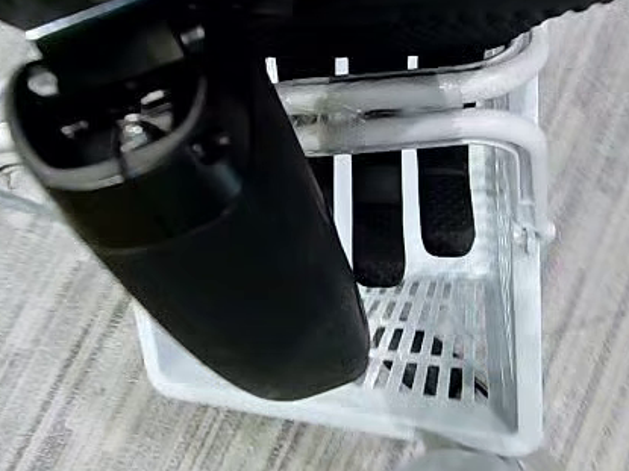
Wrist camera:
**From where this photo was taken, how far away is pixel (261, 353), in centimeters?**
~7.4 centimeters

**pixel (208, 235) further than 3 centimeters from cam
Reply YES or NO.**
YES

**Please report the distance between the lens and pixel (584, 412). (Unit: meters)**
~0.541 meters

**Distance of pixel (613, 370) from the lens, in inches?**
~21.3 inches

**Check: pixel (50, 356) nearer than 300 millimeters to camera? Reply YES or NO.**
NO

